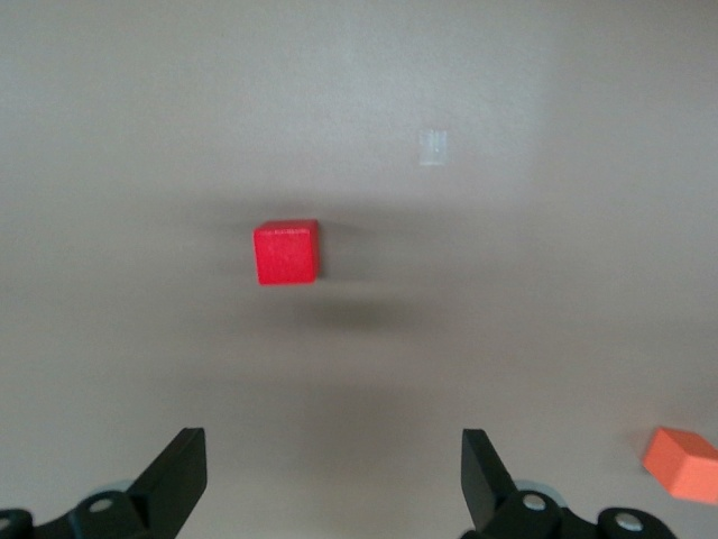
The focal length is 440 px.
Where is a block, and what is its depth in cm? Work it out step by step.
Location: (285, 244)
Opposite edges: (255, 253), (318, 251)
Size in pixels = √((318 - 255)² + (253 - 251)²) = 63 px
Real size ≈ 5.3 cm
Distance from the camera = focal length × real size / size in pixels = 440 × 5.3 / 63 = 37.0 cm
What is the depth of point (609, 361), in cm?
44.8
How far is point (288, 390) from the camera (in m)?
0.455
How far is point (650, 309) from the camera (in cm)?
43.3
